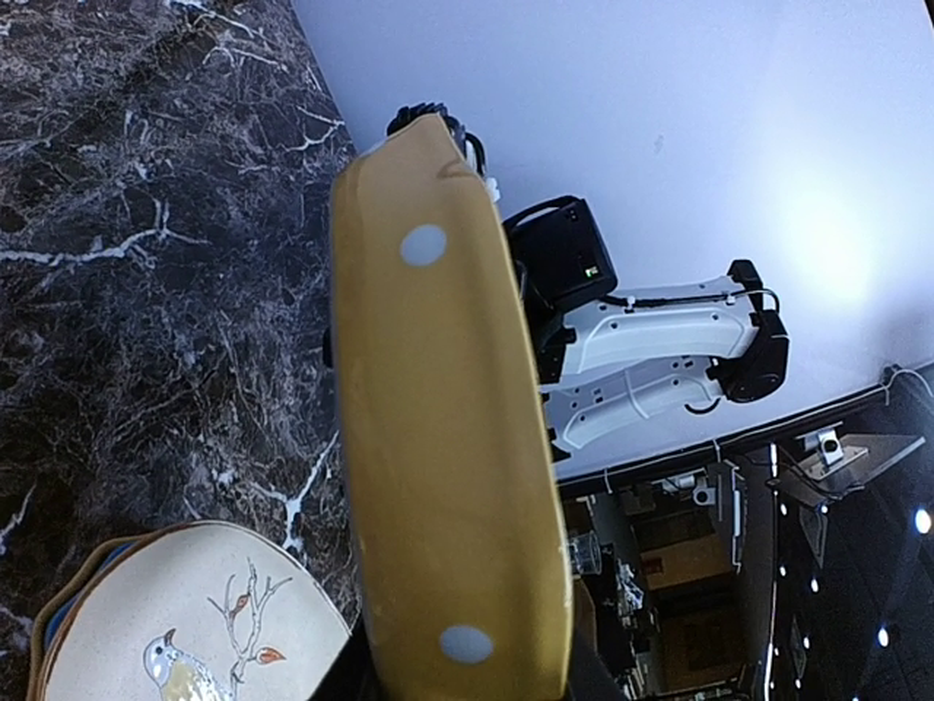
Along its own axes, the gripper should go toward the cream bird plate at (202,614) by 129 mm to the left and 115 mm down.
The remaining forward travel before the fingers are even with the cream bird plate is 71 mm.
